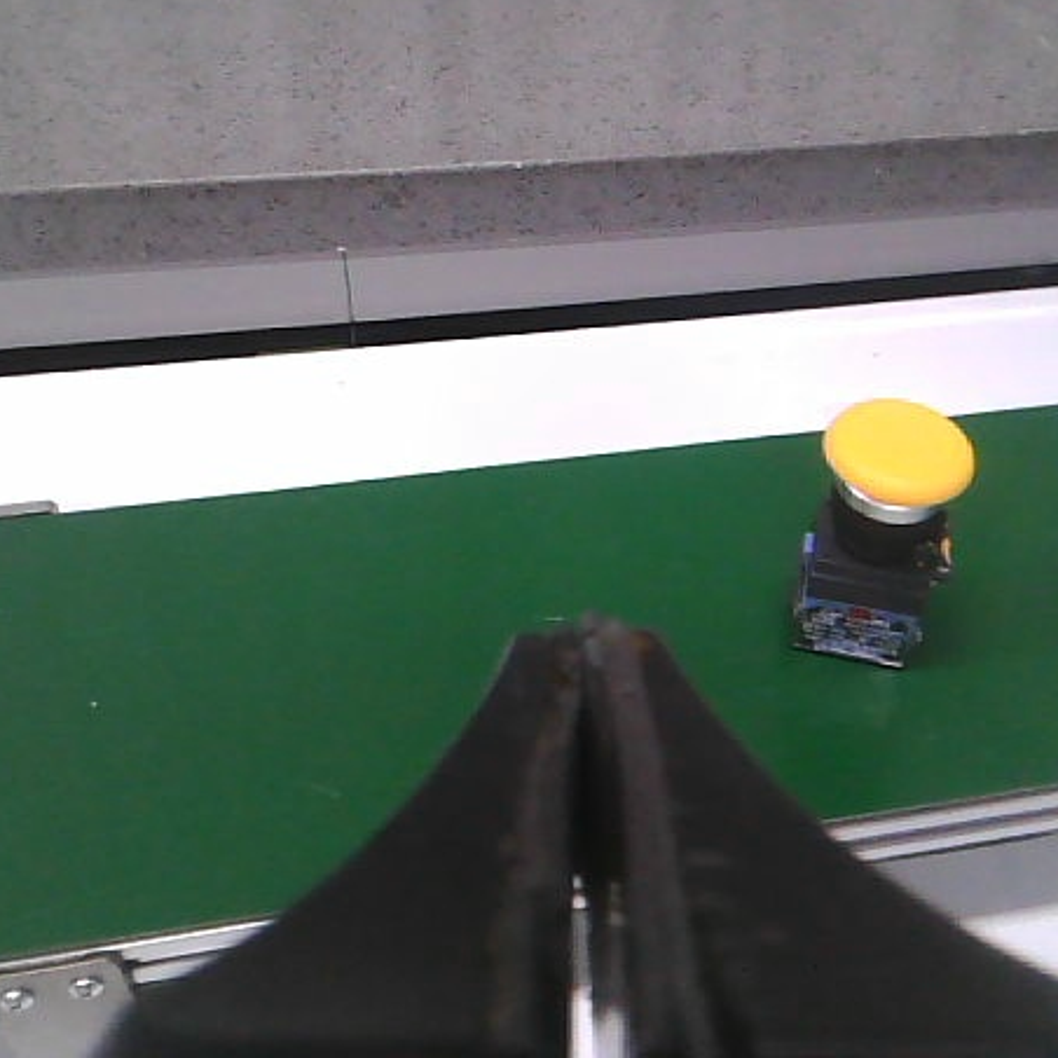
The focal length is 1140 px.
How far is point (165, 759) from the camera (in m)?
0.309
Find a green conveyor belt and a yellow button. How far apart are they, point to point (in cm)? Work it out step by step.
Green conveyor belt: pixel (113, 724), depth ≈ 31.7 cm
Yellow button: pixel (904, 455), depth ≈ 29.7 cm
Offset in the image plane ≈ 22.5 cm
Depth offset = 31.7 - 29.7 = 2.0 cm
Straight-line distance = √(offset in the image plane² + depth offset²) = √(22.5² + 2.0²) = 22.6 cm
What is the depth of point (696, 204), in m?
0.534
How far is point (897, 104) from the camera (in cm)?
55.8
